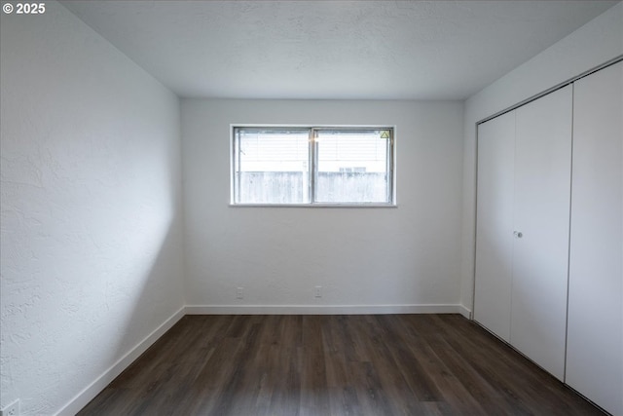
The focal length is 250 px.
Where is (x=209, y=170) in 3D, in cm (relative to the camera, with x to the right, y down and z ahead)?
(-115, -43, 280)

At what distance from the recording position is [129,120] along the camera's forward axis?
1988 millimetres

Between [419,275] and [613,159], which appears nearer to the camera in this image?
[613,159]

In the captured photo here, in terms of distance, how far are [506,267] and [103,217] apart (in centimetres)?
330

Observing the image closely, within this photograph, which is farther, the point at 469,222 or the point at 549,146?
the point at 469,222

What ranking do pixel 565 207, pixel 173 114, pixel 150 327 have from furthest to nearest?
pixel 173 114
pixel 150 327
pixel 565 207

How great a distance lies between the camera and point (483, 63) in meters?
2.04

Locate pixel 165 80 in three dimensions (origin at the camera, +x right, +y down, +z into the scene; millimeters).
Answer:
(-1388, -1216, 2357)

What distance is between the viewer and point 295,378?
1809mm

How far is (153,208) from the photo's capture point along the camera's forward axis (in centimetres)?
229

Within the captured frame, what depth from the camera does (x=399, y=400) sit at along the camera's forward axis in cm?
160

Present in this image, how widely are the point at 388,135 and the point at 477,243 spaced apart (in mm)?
1526

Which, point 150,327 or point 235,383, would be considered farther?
point 150,327

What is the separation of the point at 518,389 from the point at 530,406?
0.14 meters

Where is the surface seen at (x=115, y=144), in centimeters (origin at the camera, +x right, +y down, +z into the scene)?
(-146, -47, 184)

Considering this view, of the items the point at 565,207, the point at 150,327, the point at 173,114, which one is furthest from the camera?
the point at 173,114

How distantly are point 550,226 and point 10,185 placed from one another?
10.8ft

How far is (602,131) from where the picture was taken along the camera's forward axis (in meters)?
1.52

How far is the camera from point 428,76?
2246 mm

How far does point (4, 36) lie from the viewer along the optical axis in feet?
3.81

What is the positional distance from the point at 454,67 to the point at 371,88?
718mm

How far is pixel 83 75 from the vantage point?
1.57 m

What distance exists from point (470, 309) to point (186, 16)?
3.60 m
